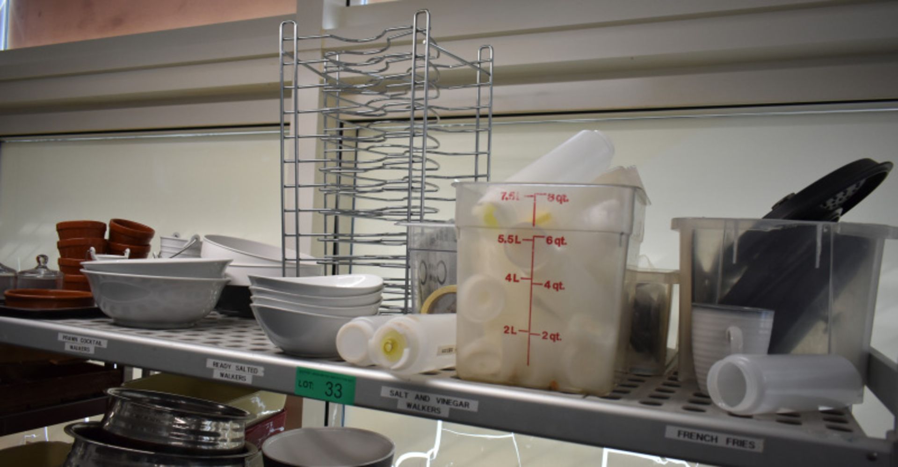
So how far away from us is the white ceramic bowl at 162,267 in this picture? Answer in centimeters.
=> 130 cm
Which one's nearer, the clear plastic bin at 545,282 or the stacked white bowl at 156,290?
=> the clear plastic bin
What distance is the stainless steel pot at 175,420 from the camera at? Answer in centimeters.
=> 123 cm
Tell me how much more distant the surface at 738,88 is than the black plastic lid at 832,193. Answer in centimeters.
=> 59 cm
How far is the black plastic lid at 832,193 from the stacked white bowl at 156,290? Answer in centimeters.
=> 88 cm
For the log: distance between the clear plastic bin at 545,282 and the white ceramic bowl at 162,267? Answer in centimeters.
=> 60 cm
